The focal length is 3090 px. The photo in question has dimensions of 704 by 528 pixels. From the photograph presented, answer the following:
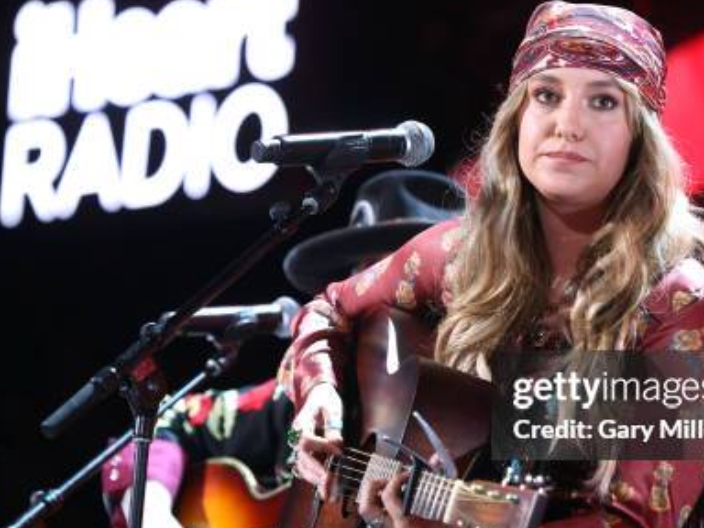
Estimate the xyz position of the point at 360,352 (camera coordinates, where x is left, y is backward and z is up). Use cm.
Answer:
(-2, -598, -17)

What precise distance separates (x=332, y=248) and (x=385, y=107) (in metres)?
3.60

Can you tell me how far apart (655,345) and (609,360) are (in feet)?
0.26

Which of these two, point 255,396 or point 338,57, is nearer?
point 255,396

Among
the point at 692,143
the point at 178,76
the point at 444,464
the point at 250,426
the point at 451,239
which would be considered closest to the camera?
the point at 444,464

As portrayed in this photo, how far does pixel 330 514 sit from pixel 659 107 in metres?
0.92

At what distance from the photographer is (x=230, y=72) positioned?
12245 millimetres

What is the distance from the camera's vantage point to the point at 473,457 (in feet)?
15.9

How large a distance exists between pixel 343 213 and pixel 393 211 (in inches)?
126

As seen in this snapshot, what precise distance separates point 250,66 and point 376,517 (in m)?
7.54

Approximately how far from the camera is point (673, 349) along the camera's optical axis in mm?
4794

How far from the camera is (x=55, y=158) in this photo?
1295 cm

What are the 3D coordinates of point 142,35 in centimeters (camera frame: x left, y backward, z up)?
(87, -1288, 95)

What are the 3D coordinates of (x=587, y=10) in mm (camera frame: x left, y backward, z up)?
(-412, -5400, 444)

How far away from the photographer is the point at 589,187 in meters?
5.29

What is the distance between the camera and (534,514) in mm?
4261

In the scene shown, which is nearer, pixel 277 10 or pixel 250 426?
pixel 250 426

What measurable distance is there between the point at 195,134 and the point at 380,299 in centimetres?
635

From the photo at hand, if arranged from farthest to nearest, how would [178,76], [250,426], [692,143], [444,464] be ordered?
[178,76] → [692,143] → [250,426] → [444,464]

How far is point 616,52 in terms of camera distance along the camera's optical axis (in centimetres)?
530

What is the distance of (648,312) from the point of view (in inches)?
194

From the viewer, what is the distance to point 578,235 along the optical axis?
5.47m

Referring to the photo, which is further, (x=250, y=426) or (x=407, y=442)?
(x=250, y=426)
